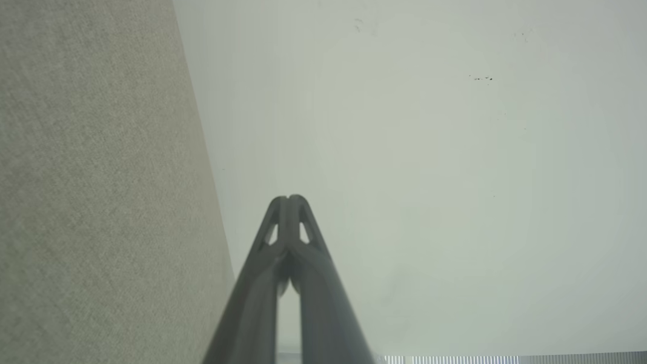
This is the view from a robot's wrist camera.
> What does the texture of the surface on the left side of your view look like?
It has a fine, speckled, slightly grainy texture.
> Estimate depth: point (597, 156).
I'd estimate 72.3 cm.
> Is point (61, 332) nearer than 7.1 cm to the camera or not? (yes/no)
No.
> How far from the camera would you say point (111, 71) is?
Roughly 19.4 cm from the viewpoint.
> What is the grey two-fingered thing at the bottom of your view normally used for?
Gripping and picking things up
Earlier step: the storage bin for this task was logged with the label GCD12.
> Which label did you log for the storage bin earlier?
GCD12
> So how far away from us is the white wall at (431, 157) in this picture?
About 70.2 cm from the camera.
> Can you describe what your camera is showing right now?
My closed grey gripper fingers are in front of a plain, pale surface with a few dark specks, with a beige-grey textured surface on the left.
